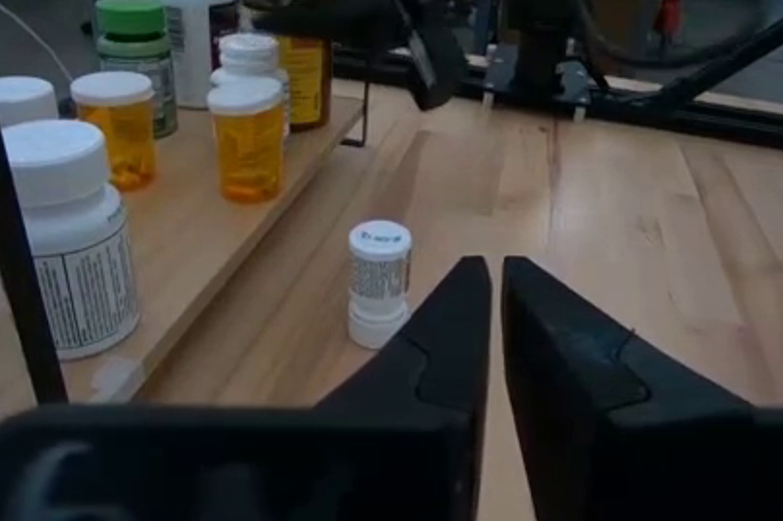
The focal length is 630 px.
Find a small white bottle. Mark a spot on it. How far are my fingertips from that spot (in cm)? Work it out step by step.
Where the fingertips would meet: at (504, 291), depth ≈ 11.0 cm
Small white bottle: at (57, 148), depth ≈ 24.3 cm
Forward = object depth - fingertip depth = 24.3 - 11.0 = 13.3 cm
Right of the fingertips ≈ -16.2 cm
Down from the fingertips ≈ -3.2 cm
Total distance = √(forward² + right² + down²) = √(13.3² + (-16.2)² + (-3.2)²) = 21.2 cm
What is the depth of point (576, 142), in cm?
67.0
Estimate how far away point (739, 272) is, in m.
0.47
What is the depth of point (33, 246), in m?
0.24
